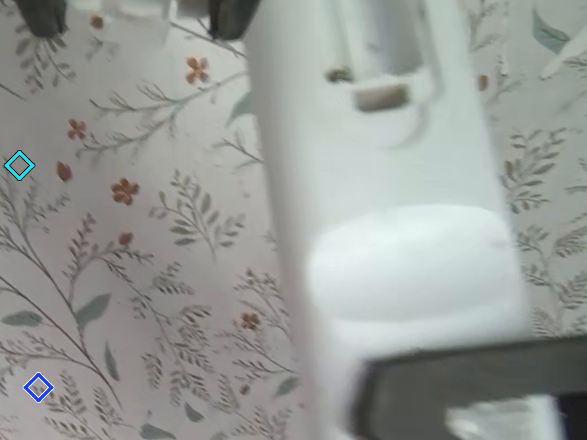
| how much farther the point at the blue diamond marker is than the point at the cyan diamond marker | 0.08 meters. |
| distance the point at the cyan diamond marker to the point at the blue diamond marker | 0.18 meters. |
